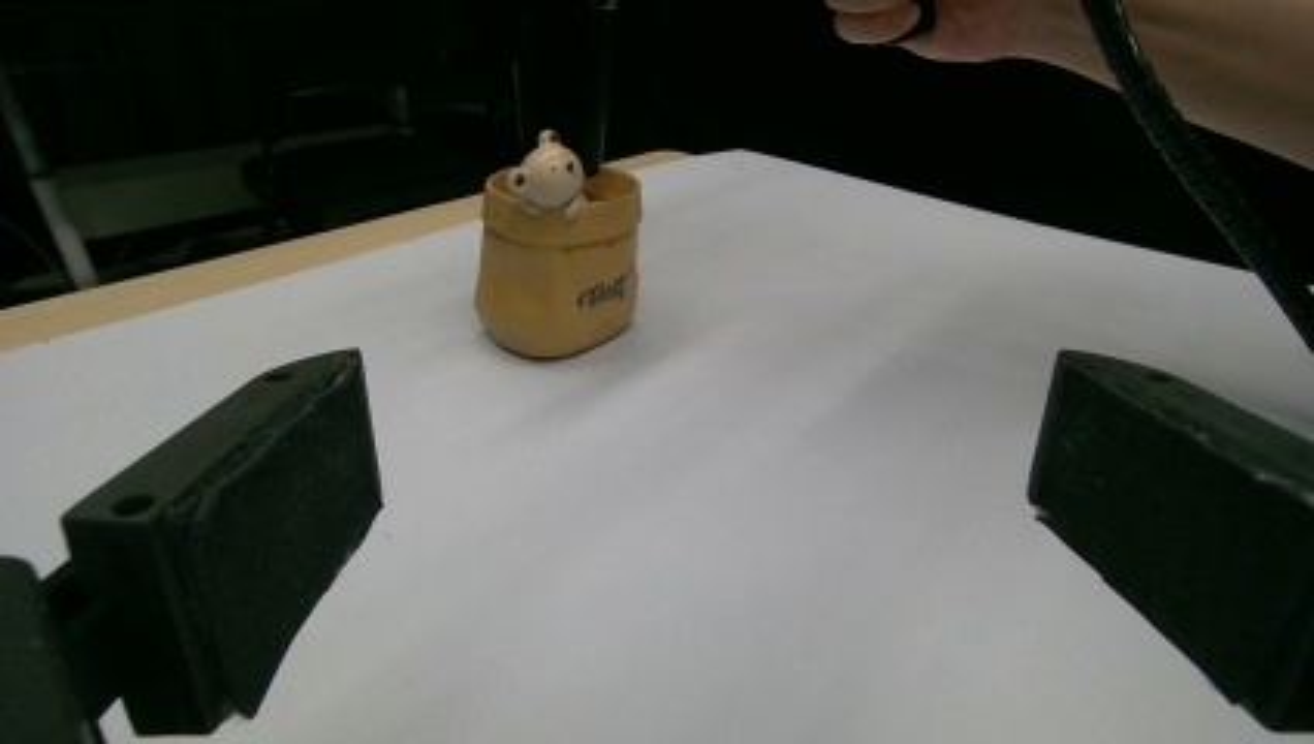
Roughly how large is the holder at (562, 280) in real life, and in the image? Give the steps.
Real size ≈ 9.9 cm
Edge pixels: (553, 359), (562, 148)
Apparent size = √((562 − 553)² + (359 − 148)²) = 211 px
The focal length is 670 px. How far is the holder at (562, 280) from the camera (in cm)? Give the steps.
Distance from the camera = focal length × real size / apparent size = 670 × 9.9 / 211 = 31.4 cm
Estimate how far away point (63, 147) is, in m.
1.28
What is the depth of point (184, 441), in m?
0.07
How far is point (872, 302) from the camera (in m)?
0.41
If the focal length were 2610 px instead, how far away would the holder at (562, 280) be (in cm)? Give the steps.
Distance from the camera = focal length × real size / apparent size = 2610 × 9.9 / 211 = 122.5 cm
